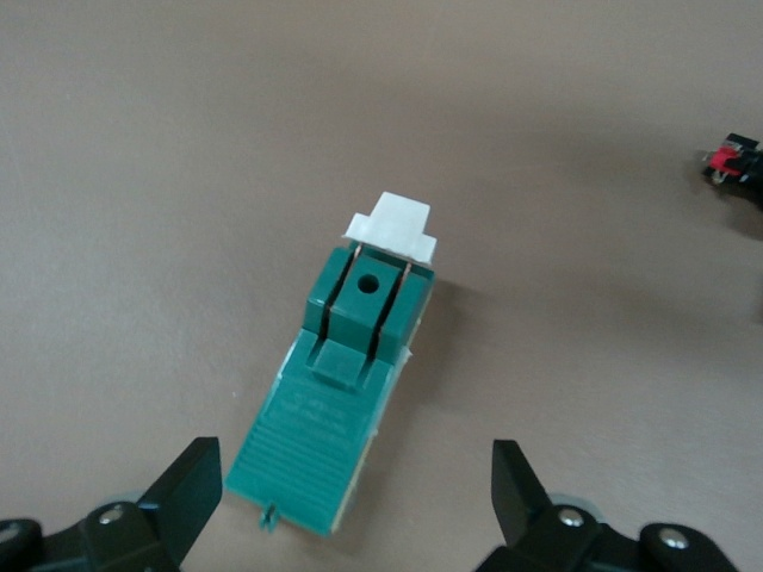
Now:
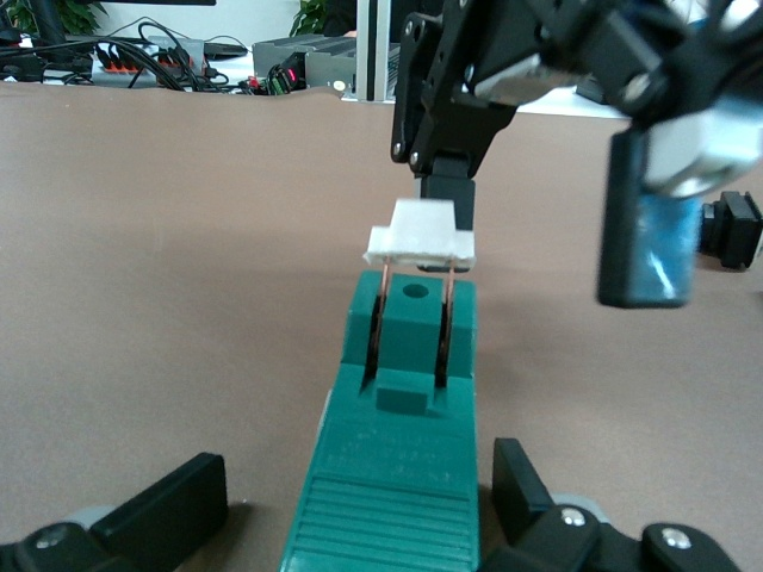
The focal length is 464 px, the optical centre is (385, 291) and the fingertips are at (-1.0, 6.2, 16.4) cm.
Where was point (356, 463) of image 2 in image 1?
[287, 418]
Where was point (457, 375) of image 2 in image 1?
[382, 360]
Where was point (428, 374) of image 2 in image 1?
[362, 353]
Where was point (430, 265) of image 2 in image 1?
[393, 256]
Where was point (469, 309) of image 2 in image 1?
[404, 312]
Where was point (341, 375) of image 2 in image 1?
[299, 339]
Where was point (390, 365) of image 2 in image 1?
[335, 338]
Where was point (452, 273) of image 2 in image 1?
[408, 267]
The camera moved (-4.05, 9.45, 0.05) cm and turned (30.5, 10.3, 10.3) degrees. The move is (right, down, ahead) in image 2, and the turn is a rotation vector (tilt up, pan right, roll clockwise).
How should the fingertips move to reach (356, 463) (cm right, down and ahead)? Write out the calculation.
In image 1: (287, 418)
Lens distortion: small
With the camera's turn undone = (287, 418) rotated by (-30.5, -10.3, -10.3) degrees = (198, 830)
Shift in y = 830 - 463 = 367 px
Pixels from centre = 830 - 291 = 539 px
Depth = (focal length * move down - pixels from centre * move ahead) / shift = (464 * 9.45 - 539 * 0.05) / 367 = (4384.8 - 26.95) / 367 = 4357.85 / 367 = 11.9 cm
Right of the camera = (x - centre x) * depth / focal length = (356 - 385) * 11.9 / 464 = -0.7 cm
Down from the camera = (y - centre y) * depth / focal length = (463 - 291) * 11.9 / 464 = 4.4 cm
From the fingertips = (right, down, depth) - fingertips = (-0.7, 4.4, 11.9) - (-1.0, 6.2, 16.4) = (0.3, -1.8, -4.5) cm
Between the fingers? no
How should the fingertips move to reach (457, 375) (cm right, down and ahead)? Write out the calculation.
In image 1: (382, 360)
Lens distortion: small
With the camera's turn undone = (382, 360) rotated by (-30.5, -10.3, -10.3) degrees = (327, 678)
Shift in y = 678 - 375 = 303 px
Pixels from centre = 678 - 291 = 387 px
Depth = (focal length * move down - pixels from centre * move ahead) / shift = (464 * 9.45 - 387 * 0.05) / 303 = (4384.8 - 19.35) / 303 = 4365.45 / 303 = 14.4 cm
Right of the camera = (x - centre x) * depth / focal length = (457 - 385) * 14.4 / 464 = 2.2 cm
Down from the camera = (y - centre y) * depth / focal length = (375 - 291) * 14.4 / 464 = 2.6 cm
From the fingertips = (right, down, depth) - fingertips = (2.2, 2.6, 14.4) - (-1.0, 6.2, 16.4) = (3.2, -3.6, -2.0) cm
Between the fingers? no
